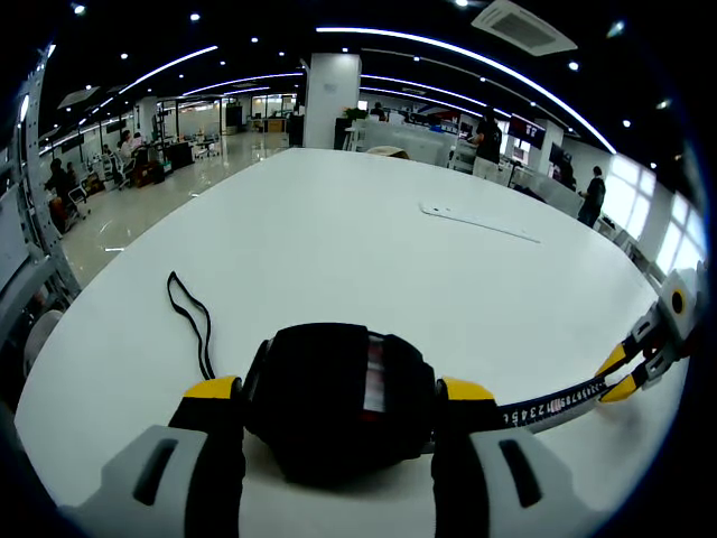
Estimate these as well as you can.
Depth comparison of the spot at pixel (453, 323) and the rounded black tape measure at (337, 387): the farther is the spot at pixel (453, 323).
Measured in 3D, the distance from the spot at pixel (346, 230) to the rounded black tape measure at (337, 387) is 27 centimetres.
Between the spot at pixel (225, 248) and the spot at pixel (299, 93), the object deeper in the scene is the spot at pixel (299, 93).
